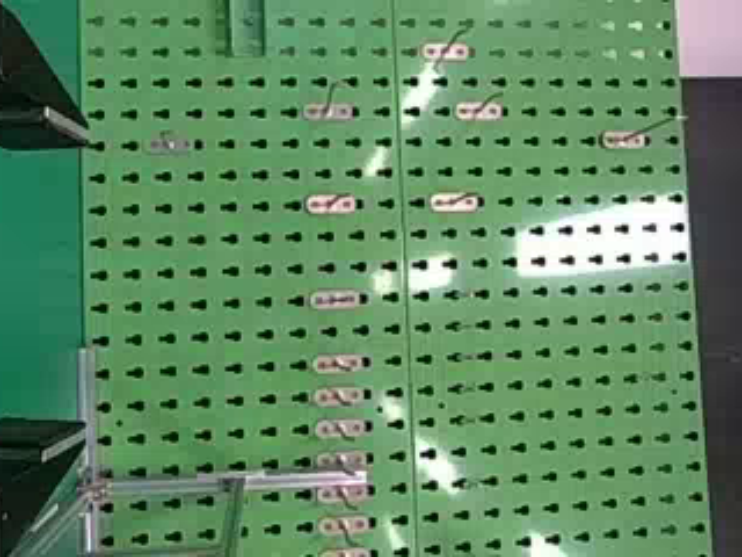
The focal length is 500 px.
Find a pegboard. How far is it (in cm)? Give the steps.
Location: (372, 200)
Edges: (86, 278), (689, 278)
Apparent span = 689 - 86 = 603 px
Actual span ~ 98.2 cm
Distance from the camera = focal length * actual span / apparent span = 500 * 98.2 / 603 = 81.4 cm
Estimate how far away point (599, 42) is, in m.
0.84
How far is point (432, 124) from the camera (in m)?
0.81
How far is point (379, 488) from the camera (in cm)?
77.8
